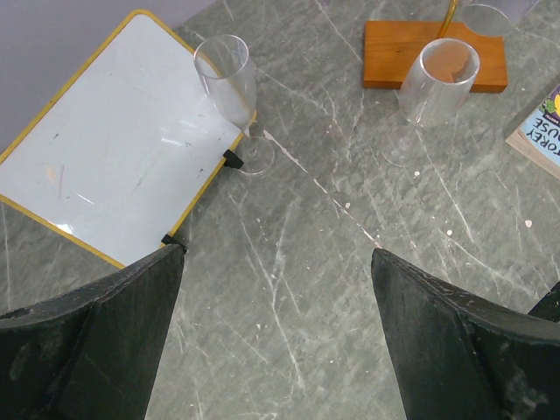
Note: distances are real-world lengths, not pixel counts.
The point at <229, 22> and the point at <184, 301> sit about forty-eight centimetres from each other.
The range from the camera to the point at <184, 301> is forty-six centimetres.
The distance between the lens and the point at <465, 107> is fifty-two centimetres.
From the lens, the point at <255, 100> is about thirty-eight centimetres away.
From where the picture was taken, the point at <229, 22> is about sixty-one centimetres away.
The offset in depth of the point at <304, 123> relative to the point at <114, 340> is forty-four centimetres.
Relative to the camera, the point at <236, 333> sits at a depth of forty-five centimetres.
The estimated distance from the point at <114, 340> to the point at <236, 333> is thirty-eight centimetres.
